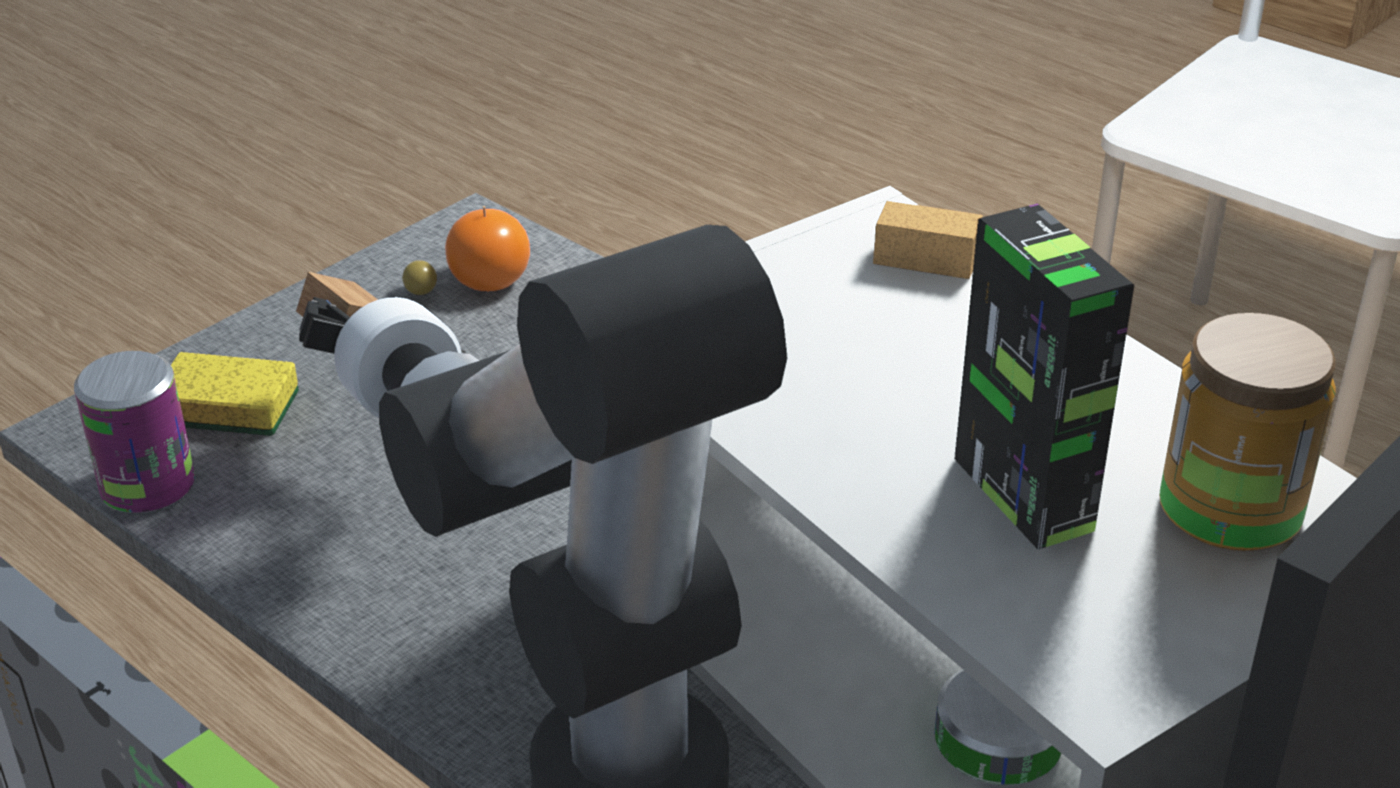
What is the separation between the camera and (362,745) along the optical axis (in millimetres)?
2234

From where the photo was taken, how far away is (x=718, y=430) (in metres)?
1.18

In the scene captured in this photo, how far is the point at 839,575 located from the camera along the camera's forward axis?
1.38 m

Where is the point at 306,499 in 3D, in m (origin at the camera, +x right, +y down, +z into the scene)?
(-0.311, 0.083, 1.478)

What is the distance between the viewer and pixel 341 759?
2.22 m

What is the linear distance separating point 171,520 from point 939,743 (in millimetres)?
627

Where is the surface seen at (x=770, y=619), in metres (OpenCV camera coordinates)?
(0.051, 0.162, 1.345)

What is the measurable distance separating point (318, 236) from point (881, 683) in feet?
6.86

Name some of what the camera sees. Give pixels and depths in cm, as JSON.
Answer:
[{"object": "sponge", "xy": [234, 392], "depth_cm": 154.4}, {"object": "can", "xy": [988, 736], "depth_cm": 120.5}]

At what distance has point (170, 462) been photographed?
1.45m

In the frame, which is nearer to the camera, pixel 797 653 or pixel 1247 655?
pixel 1247 655

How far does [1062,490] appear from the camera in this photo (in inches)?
42.03

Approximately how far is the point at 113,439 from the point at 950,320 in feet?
2.09

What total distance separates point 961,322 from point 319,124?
7.991 feet

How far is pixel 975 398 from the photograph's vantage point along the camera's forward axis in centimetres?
111.1

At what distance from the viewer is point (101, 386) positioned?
55.69 inches

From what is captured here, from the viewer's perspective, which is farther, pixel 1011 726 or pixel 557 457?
pixel 1011 726
